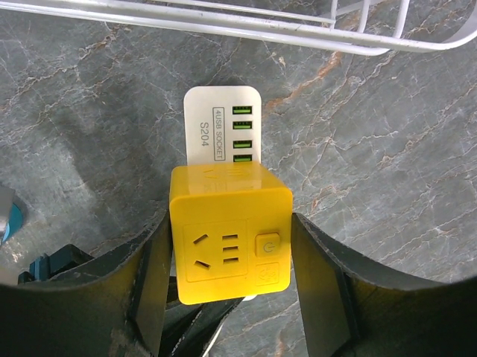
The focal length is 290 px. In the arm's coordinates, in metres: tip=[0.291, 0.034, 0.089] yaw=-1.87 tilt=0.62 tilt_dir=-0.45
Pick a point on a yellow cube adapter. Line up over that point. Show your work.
Yellow cube adapter: at (231, 207)
Going straight down, the gripper lands at: (233, 219)
Gap right in the picture ≈ -0.001 m
Gap up in the picture ≈ 0.010 m
Picture right, in the arm's axes = (cos(yaw), sin(yaw)) = (cos(-1.87), sin(-1.87)) = (-0.295, -0.956)
Picture up, in the arm's axes = (-sin(yaw), cos(yaw)) = (0.956, -0.295)
Move = gap right · picture right + gap up · picture up = -0.001 · (-0.295, -0.956) + 0.010 · (0.956, -0.295) = (0.010, -0.002) m
Goal = tip + move = (0.291, 0.034) + (0.010, -0.002) = (0.301, 0.032) m
Distance to move = √(0.010² + (-0.002)²) = 0.010 m
Lined up before the move (within 0.02 m)? 0.010 < 0.02, so yes
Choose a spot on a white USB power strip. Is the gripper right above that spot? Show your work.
White USB power strip: at (222, 115)
Going straight down, the gripper lands at: (233, 219)
Gap right in the picture ≈ -0.001 m
Gap up in the picture ≈ 0.051 m
Picture right, in the arm's axes = (cos(yaw), sin(yaw)) = (cos(-1.87), sin(-1.87)) = (-0.295, -0.956)
Picture up, in the arm's axes = (-sin(yaw), cos(yaw)) = (0.956, -0.295)
Move = gap right · picture right + gap up · picture up = -0.001 · (-0.295, -0.956) + 0.051 · (0.956, -0.295) = (0.049, -0.014) m
Goal = tip + move = (0.291, 0.034) + (0.049, -0.014) = (0.340, 0.020) m
Distance to move = √(0.049² + (-0.014)²) = 0.051 m
Lined up (within 0.02 m)? 0.051 ≥ 0.02, so no
